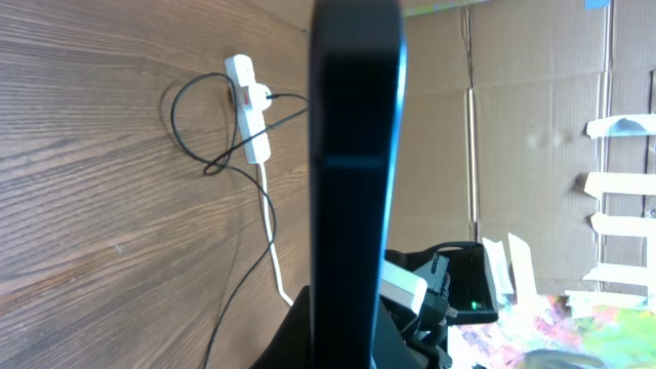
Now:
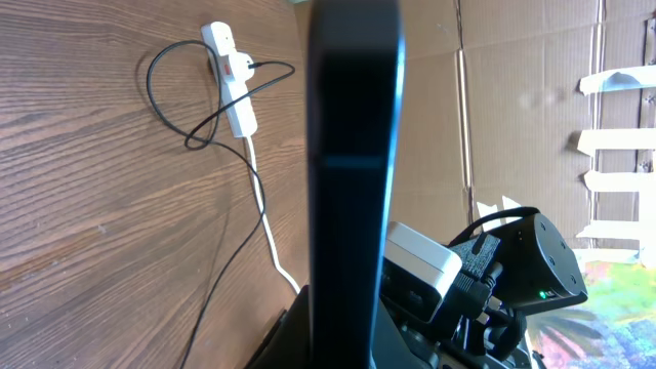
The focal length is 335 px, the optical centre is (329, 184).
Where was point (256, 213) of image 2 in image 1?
[264, 238]
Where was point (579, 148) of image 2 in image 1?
[586, 190]
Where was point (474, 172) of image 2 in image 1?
[480, 208]
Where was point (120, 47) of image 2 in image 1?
[150, 77]
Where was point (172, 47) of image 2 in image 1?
[198, 78]
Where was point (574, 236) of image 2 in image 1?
[581, 278]
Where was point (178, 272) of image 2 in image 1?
[186, 293]
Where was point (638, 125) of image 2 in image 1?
[644, 171]
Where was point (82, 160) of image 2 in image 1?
[106, 182]
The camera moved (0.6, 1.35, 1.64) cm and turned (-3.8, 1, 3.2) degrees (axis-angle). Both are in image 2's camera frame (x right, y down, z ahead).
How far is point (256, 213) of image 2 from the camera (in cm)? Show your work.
Match in image 1: (264, 238)
Lens distortion: small
Corrected for the turn = (264, 238) rotated by (3.8, -1, -3.2) degrees = (261, 219)
Shift in y = 219 - 213 = 6 px, too small to triangulate
Depth by eye: about 70.0 cm
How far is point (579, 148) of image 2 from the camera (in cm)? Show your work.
Match in image 1: (586, 190)
Lens distortion: small
Corrected for the turn = (586, 190) rotated by (3.8, -1, -3.2) degrees = (577, 154)
Shift in y = 154 - 148 = 6 px, too small to triangulate
Depth by eye: about 86.1 cm
